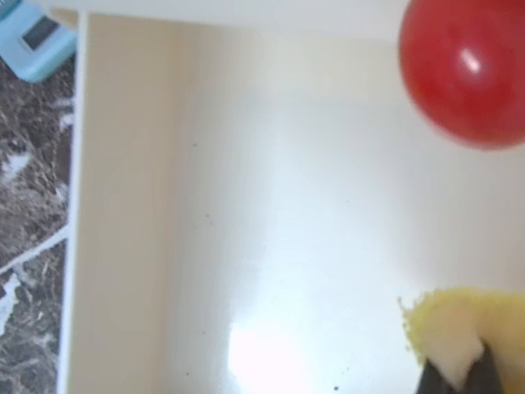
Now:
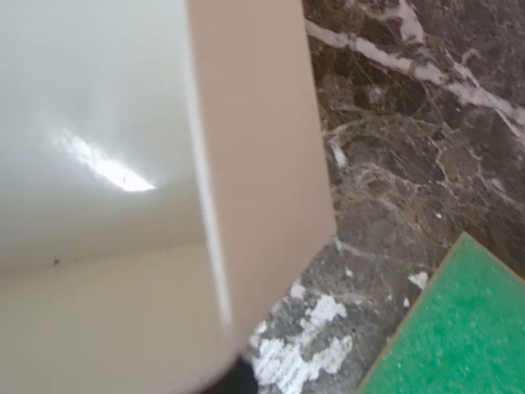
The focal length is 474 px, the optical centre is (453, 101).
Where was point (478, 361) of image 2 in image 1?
out of view
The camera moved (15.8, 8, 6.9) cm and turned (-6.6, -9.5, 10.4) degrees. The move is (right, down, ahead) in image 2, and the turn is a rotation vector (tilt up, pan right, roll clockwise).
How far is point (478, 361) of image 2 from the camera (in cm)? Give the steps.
In image 1: out of view, so can't triangulate
Depth by eye ≈ 15.9 cm
